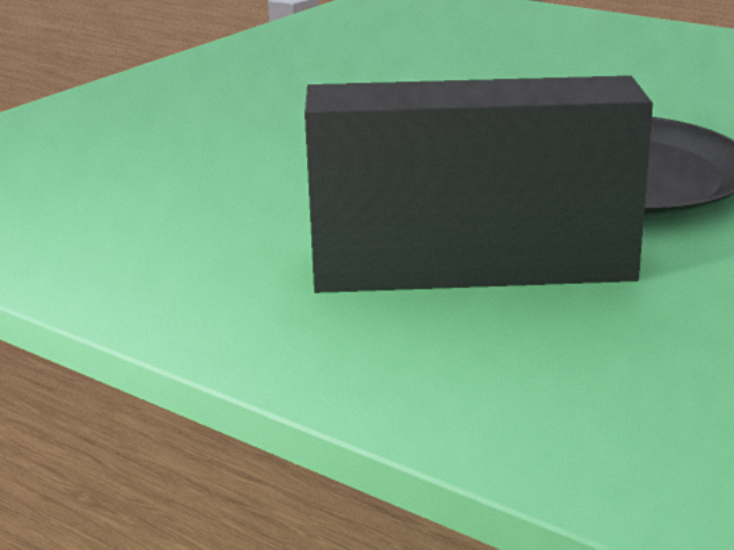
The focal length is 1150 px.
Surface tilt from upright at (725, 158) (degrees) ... 63
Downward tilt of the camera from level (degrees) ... 27
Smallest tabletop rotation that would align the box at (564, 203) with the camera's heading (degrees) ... 90
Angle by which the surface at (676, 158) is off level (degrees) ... 0
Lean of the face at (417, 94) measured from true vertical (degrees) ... 90
